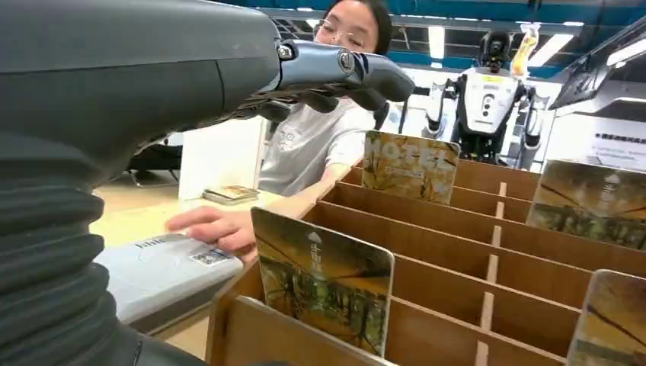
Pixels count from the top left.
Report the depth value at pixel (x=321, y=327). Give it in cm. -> Along the camera's viewing axis, pixel (x=321, y=327) is 12.9 cm out.
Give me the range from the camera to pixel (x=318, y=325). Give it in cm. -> Seen from the camera, pixel (x=318, y=325) lies at a depth of 13.0 cm.
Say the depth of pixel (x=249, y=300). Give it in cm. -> Along the camera's viewing axis, pixel (x=249, y=300) is 13.6 cm out.
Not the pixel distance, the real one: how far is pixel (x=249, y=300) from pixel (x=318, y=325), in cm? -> The estimated distance from pixel (x=318, y=325) to pixel (x=249, y=300) is 3.0 cm.
